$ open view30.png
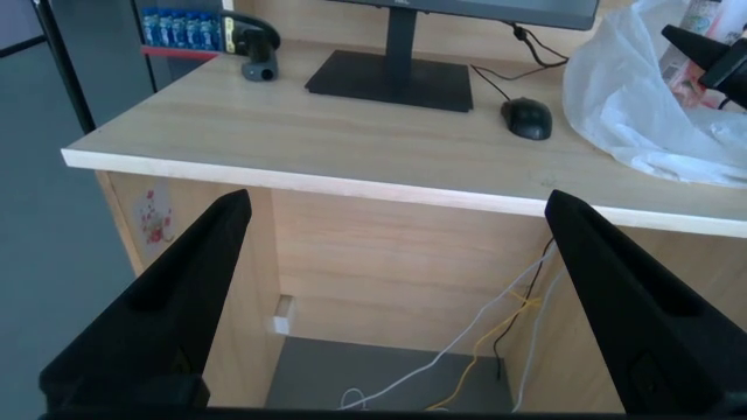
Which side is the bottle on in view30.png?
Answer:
left
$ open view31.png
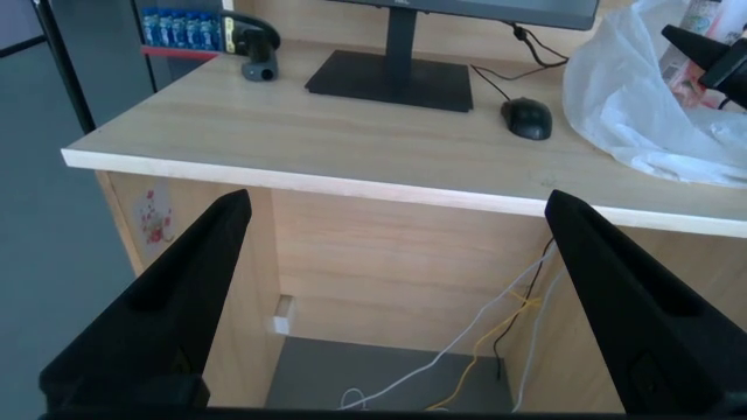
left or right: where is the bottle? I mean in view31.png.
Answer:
left
